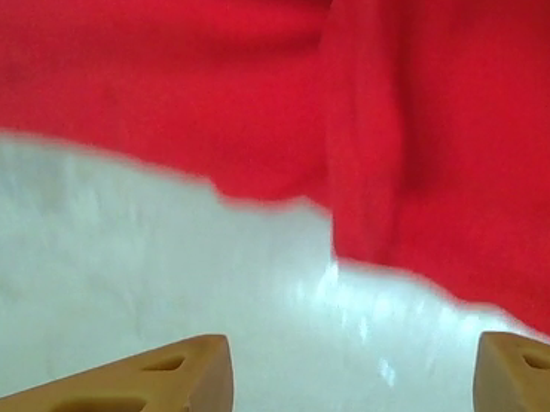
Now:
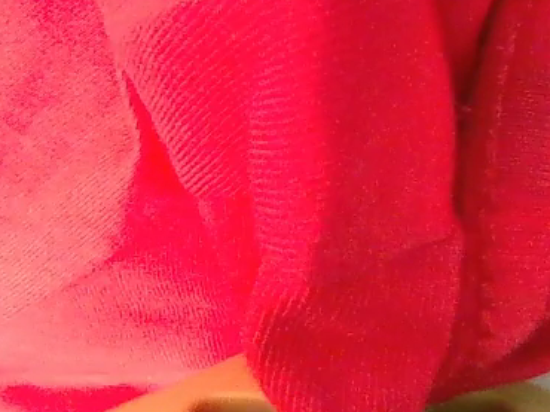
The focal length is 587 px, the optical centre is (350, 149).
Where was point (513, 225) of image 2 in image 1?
out of view
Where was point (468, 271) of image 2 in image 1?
out of view
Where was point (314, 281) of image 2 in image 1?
out of view
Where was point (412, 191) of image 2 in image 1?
out of view
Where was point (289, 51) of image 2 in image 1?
out of view
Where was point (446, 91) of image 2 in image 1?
out of view
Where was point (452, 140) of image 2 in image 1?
out of view
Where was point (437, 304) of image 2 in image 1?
out of view
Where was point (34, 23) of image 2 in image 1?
out of view
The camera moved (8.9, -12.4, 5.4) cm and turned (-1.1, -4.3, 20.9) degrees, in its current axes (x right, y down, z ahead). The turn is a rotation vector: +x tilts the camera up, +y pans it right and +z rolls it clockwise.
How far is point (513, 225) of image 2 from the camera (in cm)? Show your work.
Match in image 1: out of view, so can't triangulate
Depth by eye ≈ 6.7 cm
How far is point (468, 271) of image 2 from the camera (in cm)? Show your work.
Match in image 1: out of view, so can't triangulate
Depth by eye ≈ 6.7 cm
